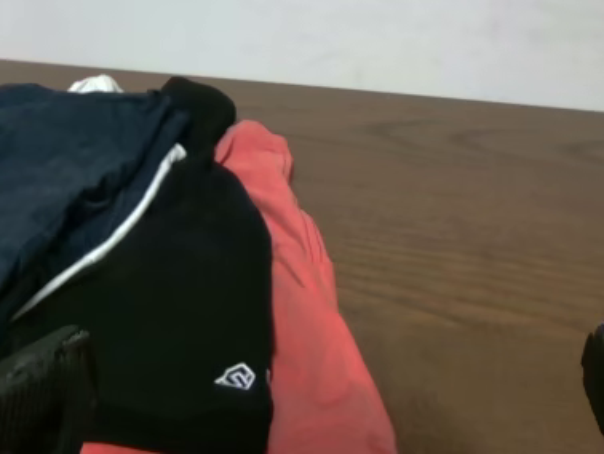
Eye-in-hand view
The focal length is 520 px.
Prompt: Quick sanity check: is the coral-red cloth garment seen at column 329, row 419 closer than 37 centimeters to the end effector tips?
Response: yes

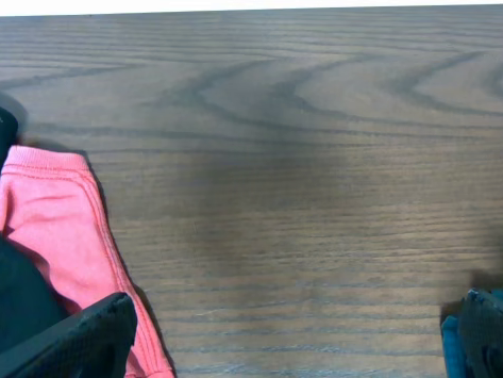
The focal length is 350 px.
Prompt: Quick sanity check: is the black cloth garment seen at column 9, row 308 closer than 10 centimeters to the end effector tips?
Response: no

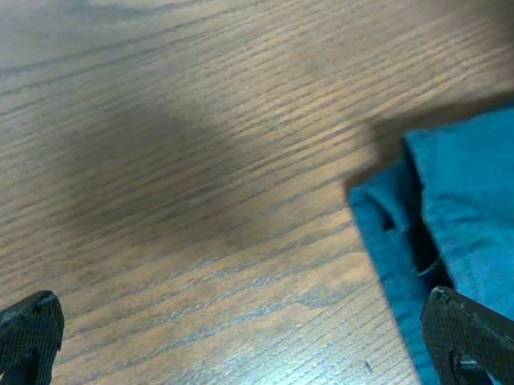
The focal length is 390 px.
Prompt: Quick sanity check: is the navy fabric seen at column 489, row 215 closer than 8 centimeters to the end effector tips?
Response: no

